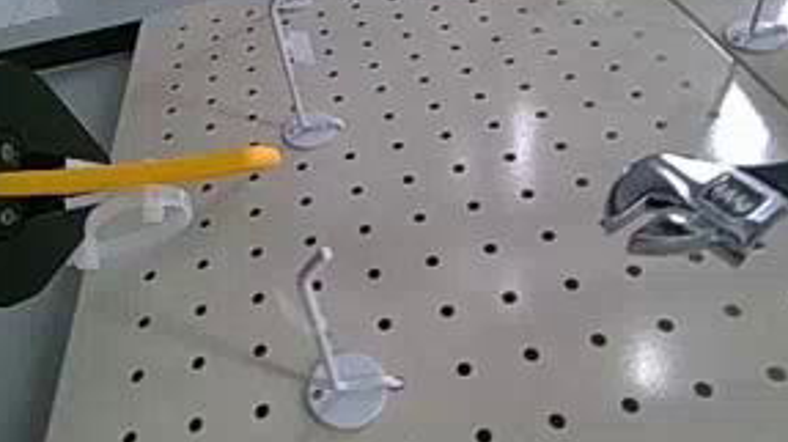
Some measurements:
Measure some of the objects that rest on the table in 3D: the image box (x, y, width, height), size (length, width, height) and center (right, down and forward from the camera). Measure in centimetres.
1. white metal hook: [297, 247, 46, 143], [1.4, 0.6, 10.1], [-2.1, 4.3, 21.3] cm

